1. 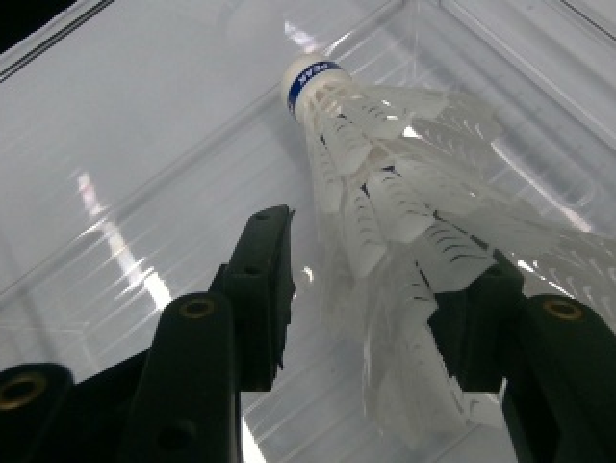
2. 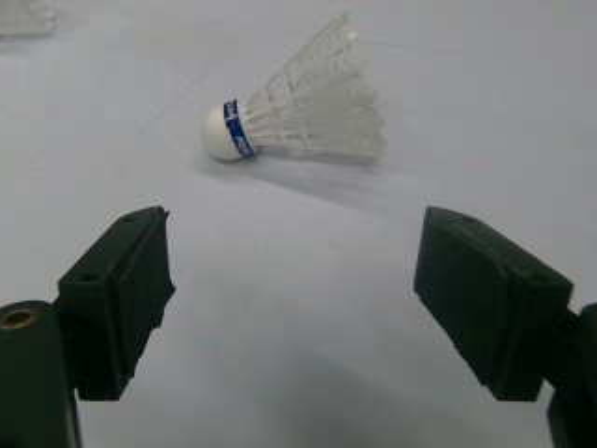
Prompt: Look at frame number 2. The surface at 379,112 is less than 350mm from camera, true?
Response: Yes

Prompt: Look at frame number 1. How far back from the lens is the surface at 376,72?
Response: 182mm

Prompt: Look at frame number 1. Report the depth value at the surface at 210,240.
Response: 173mm

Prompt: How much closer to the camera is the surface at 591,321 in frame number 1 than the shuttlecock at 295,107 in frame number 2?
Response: 101mm

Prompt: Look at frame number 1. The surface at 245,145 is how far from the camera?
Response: 182mm

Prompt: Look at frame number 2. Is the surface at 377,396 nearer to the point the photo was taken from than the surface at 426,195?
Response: Yes

